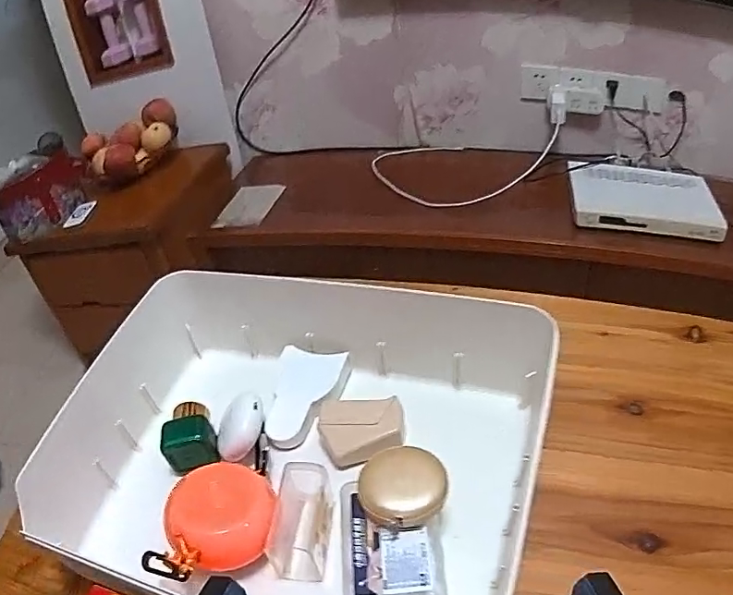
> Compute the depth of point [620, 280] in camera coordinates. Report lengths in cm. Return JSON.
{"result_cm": 106.9}
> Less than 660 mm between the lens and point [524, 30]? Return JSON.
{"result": false}
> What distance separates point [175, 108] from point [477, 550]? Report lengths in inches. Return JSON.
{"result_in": 53.8}
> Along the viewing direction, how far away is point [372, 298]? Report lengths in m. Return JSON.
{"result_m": 0.401}
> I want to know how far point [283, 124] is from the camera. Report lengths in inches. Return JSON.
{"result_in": 58.0}
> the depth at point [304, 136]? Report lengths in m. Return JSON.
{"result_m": 1.486}
